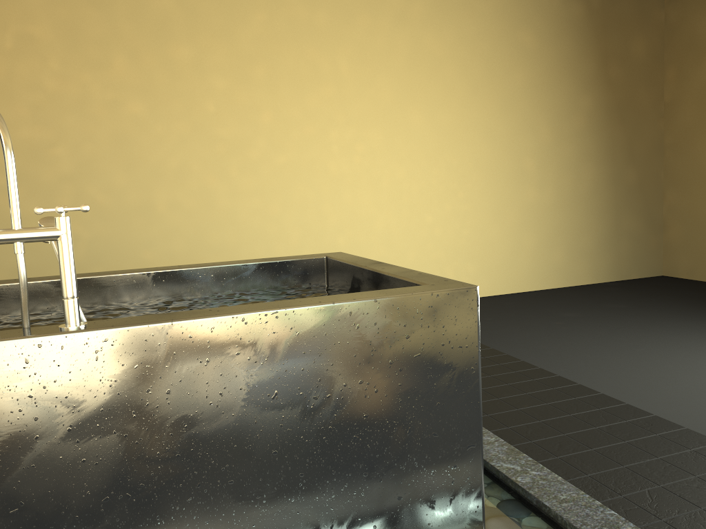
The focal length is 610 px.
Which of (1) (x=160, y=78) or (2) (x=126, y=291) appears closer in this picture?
(2) (x=126, y=291)

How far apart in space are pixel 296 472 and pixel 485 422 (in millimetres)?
1386

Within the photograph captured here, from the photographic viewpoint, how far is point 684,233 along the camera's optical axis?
230 inches

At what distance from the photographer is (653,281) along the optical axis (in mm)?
5813

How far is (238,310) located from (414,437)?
1.75 feet

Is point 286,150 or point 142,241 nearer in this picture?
point 142,241

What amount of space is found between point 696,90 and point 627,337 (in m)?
3.04

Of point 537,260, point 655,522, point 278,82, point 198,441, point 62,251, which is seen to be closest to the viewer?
point 62,251

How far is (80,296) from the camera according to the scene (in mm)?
2103

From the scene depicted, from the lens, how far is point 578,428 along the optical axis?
2465 millimetres

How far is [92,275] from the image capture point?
2.11 meters

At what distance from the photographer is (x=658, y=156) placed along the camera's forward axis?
597 cm

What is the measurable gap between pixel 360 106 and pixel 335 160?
1.58 feet

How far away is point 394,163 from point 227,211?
1.42 meters

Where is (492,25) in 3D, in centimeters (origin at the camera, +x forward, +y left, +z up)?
(523, -120, 197)

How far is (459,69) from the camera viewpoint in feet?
16.9

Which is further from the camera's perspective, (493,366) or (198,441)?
(493,366)

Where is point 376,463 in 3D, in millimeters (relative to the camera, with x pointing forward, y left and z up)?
(1456, -57, -496)

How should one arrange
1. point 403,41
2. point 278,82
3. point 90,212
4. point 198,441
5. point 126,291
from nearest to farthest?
1. point 198,441
2. point 126,291
3. point 90,212
4. point 278,82
5. point 403,41

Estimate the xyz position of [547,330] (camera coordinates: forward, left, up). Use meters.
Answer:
(4.10, -1.30, -0.51)

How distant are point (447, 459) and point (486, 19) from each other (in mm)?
4557

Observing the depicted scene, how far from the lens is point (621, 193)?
5855 mm

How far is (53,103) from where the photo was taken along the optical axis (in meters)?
4.15
